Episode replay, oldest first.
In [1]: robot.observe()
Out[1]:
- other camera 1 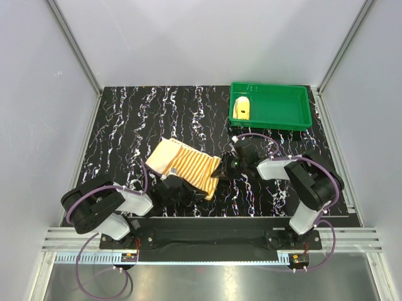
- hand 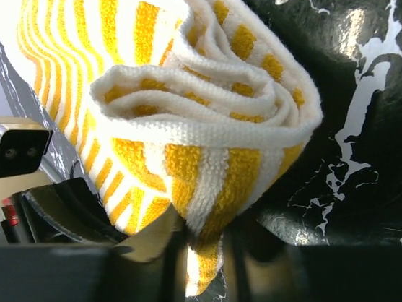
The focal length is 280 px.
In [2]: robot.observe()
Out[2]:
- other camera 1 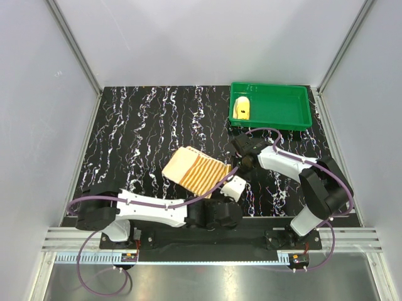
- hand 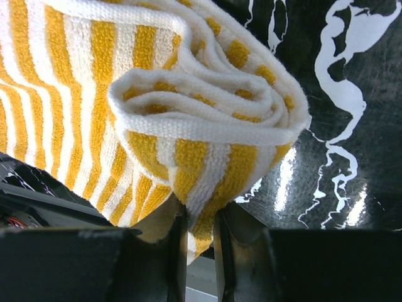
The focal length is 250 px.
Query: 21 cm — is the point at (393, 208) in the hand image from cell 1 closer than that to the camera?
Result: Yes
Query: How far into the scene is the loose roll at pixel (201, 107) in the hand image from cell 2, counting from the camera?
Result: About 9.3 cm
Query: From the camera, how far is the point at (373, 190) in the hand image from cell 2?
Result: About 14.1 cm
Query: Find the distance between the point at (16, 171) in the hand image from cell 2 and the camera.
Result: About 29.4 cm
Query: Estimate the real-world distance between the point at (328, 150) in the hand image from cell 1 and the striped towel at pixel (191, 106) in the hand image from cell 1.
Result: About 5.1 cm
